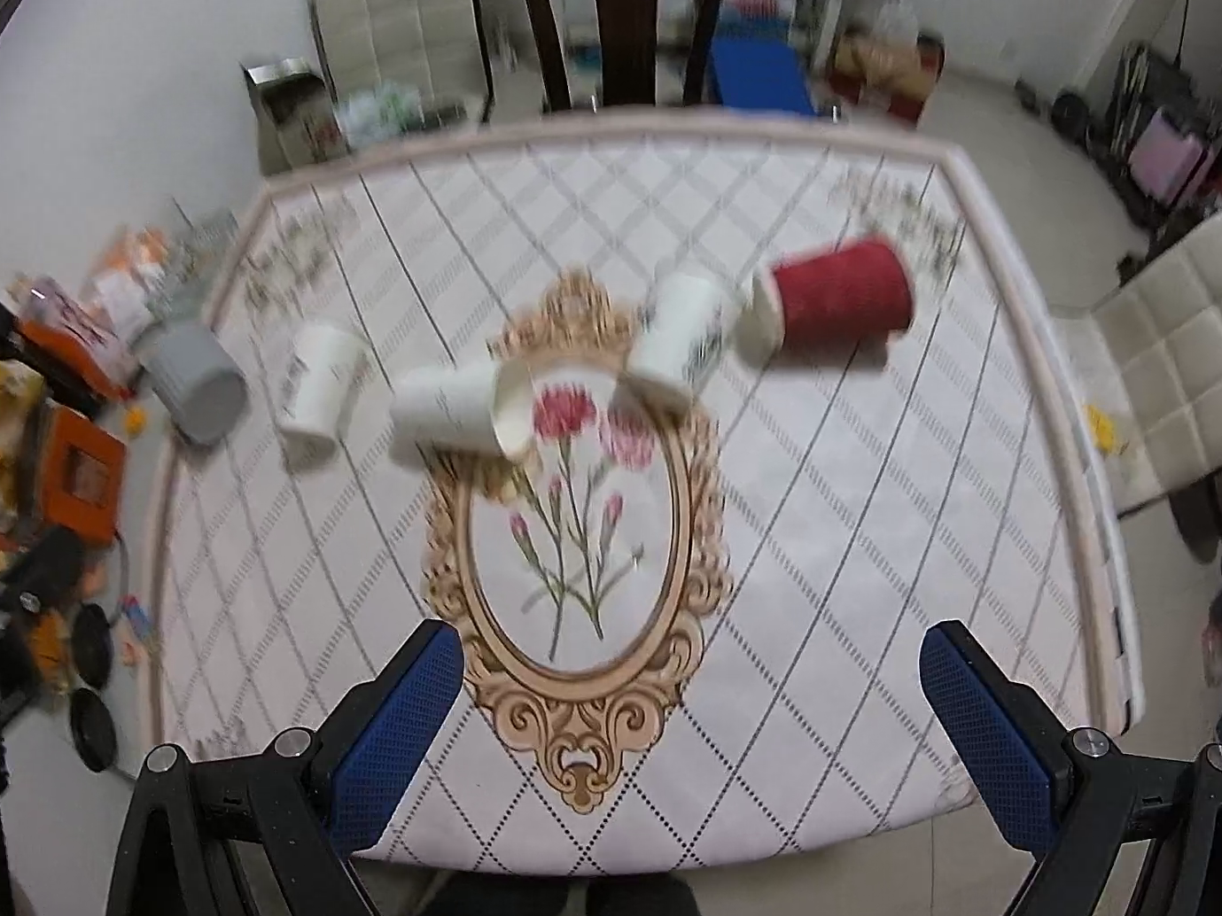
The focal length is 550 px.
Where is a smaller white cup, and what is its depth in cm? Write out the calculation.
Location: (688, 315)
Opposite edges: (641, 322), (719, 357)
Span in pixels = sqrt((719 - 641)^2 + (357 - 322)^2) = 85 px
Actual span ≈ 5.9 cm
Distance = focal length * actual span / span in pixels = 550 * 5.9 / 85 = 38.2 cm
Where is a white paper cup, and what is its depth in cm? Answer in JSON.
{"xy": [329, 352], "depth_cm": 34.2}
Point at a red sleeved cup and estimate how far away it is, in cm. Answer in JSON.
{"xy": [851, 291], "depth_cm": 37.2}
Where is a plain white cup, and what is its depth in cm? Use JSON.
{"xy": [476, 407], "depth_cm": 32.3}
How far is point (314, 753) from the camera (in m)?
0.062
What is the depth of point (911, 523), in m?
0.387
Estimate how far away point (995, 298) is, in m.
0.475
